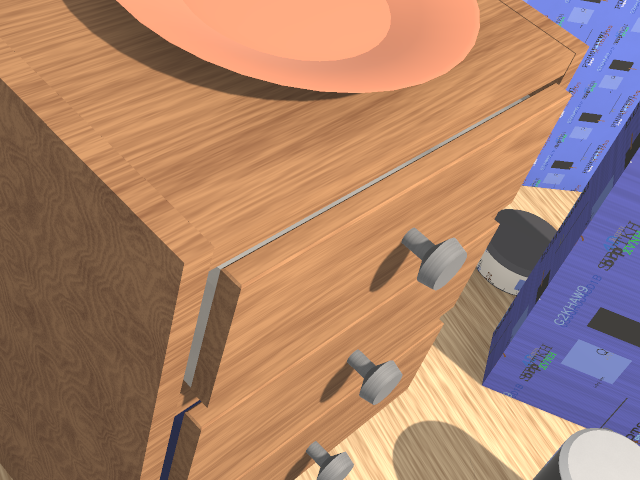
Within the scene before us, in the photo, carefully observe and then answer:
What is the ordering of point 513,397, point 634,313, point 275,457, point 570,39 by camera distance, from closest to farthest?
1. point 570,39
2. point 275,457
3. point 634,313
4. point 513,397

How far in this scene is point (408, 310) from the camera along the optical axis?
0.540 metres

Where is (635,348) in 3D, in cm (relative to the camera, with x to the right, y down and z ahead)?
(23.1, 8.0, 65.8)

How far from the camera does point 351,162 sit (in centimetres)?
37.9

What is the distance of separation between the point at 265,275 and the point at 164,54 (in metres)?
0.118

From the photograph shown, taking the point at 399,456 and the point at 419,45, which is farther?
the point at 399,456

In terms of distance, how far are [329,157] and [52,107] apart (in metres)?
0.114

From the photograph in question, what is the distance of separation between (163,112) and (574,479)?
1.167 feet

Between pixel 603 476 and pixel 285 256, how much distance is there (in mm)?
320

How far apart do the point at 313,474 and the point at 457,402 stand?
14.2cm

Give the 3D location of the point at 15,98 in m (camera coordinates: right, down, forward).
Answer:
(-0.122, -0.057, 0.359)

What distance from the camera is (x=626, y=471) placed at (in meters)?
0.574

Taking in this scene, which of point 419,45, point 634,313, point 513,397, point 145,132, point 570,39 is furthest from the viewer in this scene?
point 513,397

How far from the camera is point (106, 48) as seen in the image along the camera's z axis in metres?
0.391

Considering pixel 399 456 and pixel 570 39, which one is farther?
pixel 399 456

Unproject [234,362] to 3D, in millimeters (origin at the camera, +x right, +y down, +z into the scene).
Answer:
(-37, 53, 386)

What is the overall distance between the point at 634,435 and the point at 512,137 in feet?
1.201

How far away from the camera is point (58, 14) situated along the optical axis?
399 millimetres

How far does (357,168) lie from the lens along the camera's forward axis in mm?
378

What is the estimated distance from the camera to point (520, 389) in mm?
724

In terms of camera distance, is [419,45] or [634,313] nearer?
[419,45]

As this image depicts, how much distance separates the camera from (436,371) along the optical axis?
2.410 ft

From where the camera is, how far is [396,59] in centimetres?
42.0
